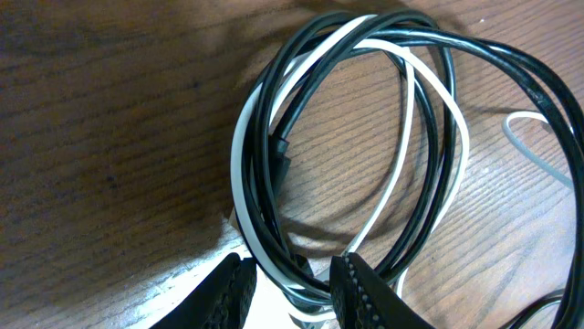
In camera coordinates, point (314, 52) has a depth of 9.6 centimeters.
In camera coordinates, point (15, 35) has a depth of 7.3 centimeters.
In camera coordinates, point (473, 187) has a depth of 16.7 centimeters.
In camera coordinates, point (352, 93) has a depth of 12.0 centimeters.
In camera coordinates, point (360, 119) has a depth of 12.4 centimeters.
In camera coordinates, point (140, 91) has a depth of 8.7 centimeters.
